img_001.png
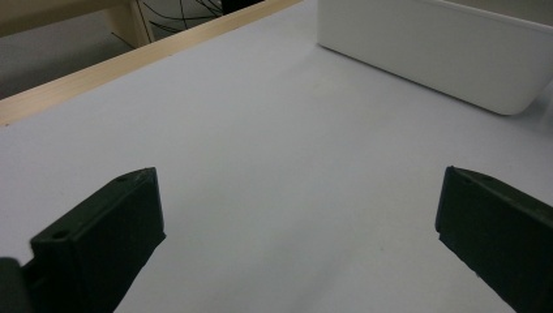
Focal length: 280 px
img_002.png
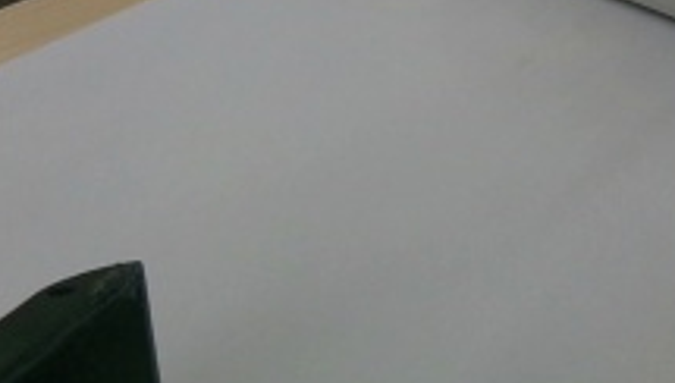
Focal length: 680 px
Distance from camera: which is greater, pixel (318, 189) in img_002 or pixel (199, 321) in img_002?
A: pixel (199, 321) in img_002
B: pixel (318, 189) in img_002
B
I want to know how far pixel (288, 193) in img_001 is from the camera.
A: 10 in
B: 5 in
A
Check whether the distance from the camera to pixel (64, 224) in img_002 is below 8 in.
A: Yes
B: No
B
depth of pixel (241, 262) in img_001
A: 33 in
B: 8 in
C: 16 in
B
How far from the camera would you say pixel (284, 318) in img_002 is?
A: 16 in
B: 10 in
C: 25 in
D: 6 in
B
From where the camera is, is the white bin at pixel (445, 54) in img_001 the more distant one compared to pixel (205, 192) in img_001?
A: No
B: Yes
B
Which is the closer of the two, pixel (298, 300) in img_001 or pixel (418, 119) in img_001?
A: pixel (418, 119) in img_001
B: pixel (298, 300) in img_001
B
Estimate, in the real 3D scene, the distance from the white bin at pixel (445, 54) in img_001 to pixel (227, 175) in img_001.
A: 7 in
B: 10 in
B
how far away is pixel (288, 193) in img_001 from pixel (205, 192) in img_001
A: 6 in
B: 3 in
B
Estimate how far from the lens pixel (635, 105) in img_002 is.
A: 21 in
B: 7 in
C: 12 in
C
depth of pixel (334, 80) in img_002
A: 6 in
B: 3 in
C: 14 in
C
